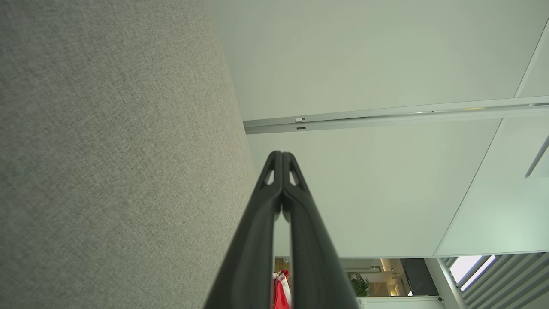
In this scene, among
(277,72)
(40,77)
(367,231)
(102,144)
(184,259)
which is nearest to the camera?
(40,77)

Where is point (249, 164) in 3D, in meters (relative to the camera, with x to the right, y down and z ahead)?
(-0.048, 0.035, 0.428)

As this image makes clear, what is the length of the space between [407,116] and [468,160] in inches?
13.22

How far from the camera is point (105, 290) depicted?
0.407ft

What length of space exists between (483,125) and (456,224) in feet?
1.85

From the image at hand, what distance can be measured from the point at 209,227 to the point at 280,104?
551 mm

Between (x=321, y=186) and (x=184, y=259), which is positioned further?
(x=321, y=186)

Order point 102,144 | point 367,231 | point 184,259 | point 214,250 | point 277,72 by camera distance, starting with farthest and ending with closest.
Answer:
point 367,231, point 277,72, point 214,250, point 184,259, point 102,144

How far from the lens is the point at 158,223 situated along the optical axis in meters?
0.17

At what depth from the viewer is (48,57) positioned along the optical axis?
0.329 ft

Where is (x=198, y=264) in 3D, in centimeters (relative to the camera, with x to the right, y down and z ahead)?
(-8.0, 12.5, 22.2)

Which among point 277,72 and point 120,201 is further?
point 277,72

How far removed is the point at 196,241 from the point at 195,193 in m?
0.05

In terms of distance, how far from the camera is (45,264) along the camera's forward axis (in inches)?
3.76

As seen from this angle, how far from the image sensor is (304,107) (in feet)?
2.38

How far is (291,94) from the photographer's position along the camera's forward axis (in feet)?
2.30

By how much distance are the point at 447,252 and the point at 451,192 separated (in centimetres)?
50.2

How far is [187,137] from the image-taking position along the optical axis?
0.703ft

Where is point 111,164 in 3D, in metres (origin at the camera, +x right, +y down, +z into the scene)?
(-0.105, 0.011, 0.134)

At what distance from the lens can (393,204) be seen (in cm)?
94.9

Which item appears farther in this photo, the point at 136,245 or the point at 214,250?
the point at 214,250

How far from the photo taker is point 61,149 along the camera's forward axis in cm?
10.6

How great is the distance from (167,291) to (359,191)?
0.89 m
